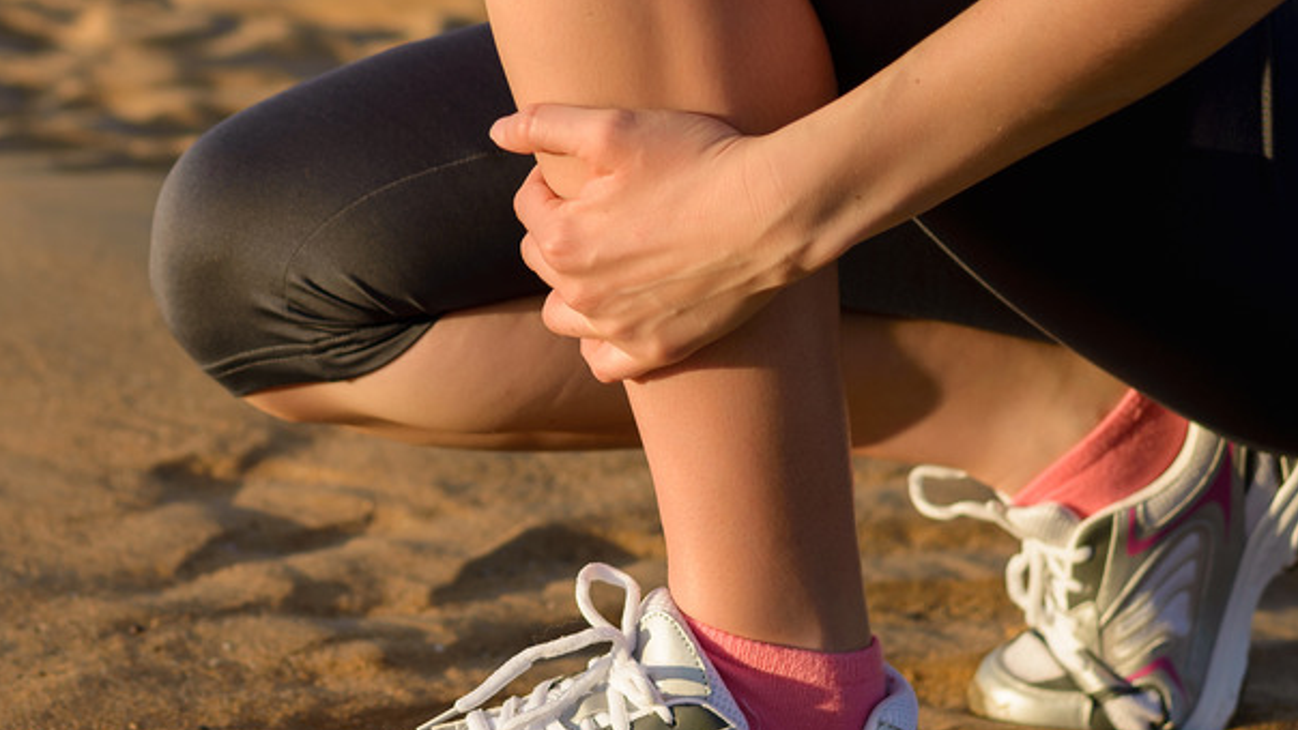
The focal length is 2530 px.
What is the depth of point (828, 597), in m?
0.996
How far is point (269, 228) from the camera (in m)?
1.169
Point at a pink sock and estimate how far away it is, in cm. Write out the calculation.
Location: (798, 694)
Endpoints: (684, 617), (867, 720)
Span in the image = sqrt((867 - 684)^2 + (720 - 617)^2) = 210 px
Real span ≈ 8.2 cm
Distance = focal length * real span / span in the image = 2530 * 8.2 / 210 = 98.8 cm
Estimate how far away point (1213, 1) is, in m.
0.886
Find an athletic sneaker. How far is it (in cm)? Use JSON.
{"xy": [1144, 587], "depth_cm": 118.9}
